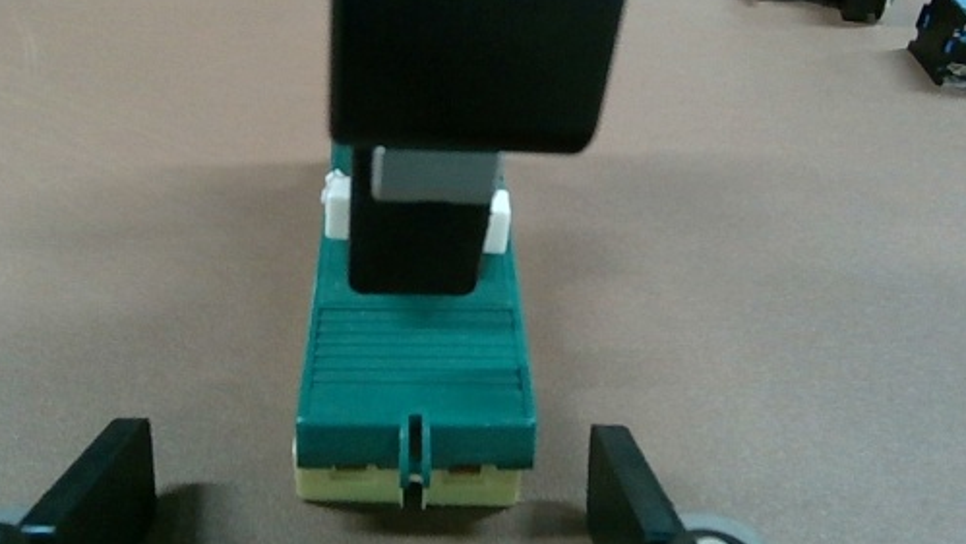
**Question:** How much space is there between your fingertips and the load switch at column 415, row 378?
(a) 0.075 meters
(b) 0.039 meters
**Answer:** (b)

